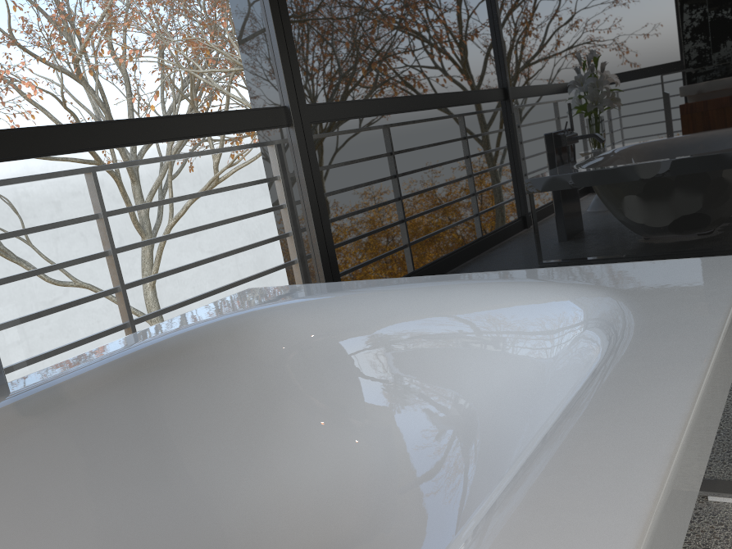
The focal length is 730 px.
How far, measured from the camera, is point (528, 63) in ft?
8.91

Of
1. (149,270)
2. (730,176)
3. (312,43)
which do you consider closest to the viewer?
(730,176)

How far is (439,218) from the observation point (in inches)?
121

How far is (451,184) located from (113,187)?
6.97 ft

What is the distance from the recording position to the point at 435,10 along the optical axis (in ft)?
9.37

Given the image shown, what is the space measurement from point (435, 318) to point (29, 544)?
35.2 inches

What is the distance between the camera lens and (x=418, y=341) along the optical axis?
5.35ft

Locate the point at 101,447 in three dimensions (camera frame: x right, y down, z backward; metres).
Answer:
(-0.52, 0.34, -1.44)

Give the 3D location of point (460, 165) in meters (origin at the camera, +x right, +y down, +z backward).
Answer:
(0.39, -0.44, -2.96)

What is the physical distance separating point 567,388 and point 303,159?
226 cm

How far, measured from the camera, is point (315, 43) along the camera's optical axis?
3.18 metres

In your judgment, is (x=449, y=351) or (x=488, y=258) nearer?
(x=449, y=351)

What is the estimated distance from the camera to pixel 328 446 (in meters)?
1.67

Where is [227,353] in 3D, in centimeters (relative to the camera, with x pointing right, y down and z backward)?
(-32, 19, -171)

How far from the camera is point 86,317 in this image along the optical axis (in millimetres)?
3834

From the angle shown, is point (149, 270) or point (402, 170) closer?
point (402, 170)

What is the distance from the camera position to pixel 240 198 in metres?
4.84

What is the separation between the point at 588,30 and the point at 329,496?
188 cm

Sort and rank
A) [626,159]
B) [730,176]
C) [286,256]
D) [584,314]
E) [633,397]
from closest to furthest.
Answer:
[633,397] < [584,314] < [730,176] < [626,159] < [286,256]

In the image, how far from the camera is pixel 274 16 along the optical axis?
320cm

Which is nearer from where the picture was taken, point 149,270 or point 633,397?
point 633,397

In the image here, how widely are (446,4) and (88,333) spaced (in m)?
2.45

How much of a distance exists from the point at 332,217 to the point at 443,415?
1.89 m
